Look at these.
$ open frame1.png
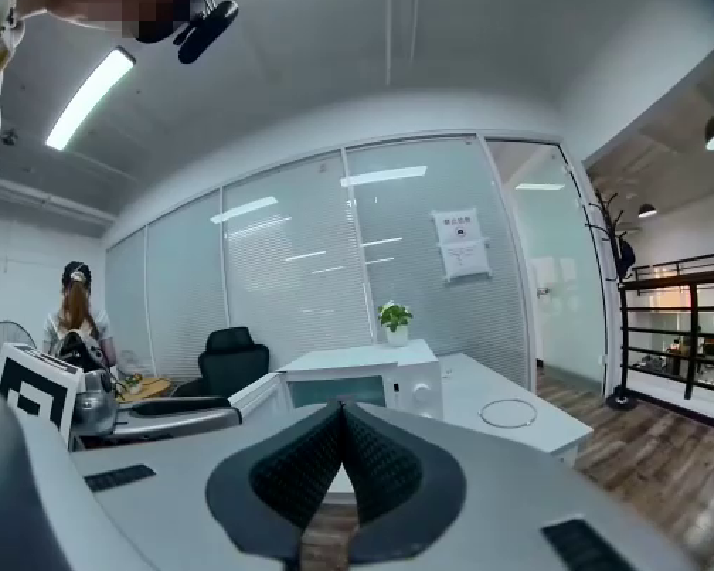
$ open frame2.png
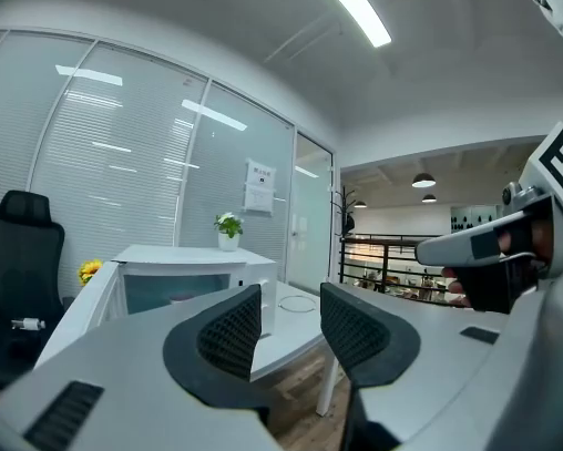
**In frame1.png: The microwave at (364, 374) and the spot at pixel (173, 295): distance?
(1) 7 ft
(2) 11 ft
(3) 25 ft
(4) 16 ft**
1

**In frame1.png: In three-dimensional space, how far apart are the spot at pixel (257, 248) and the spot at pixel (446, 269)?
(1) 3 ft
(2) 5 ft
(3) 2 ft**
2

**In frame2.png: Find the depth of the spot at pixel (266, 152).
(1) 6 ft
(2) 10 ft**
1

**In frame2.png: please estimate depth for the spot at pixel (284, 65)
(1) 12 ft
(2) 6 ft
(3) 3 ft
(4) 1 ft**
2

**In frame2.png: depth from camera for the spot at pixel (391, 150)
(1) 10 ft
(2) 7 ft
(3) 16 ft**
2

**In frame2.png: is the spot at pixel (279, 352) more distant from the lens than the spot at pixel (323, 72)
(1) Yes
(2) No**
2

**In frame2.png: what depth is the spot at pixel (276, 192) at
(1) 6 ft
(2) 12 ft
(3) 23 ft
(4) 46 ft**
1

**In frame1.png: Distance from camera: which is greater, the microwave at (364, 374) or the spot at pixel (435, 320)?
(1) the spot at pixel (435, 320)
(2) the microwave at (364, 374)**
1

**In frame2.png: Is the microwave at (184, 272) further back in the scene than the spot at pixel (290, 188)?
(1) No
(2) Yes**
1

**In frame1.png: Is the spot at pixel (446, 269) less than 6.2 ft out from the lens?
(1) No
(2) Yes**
2

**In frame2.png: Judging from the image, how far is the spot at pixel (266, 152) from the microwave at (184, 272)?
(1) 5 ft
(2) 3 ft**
1

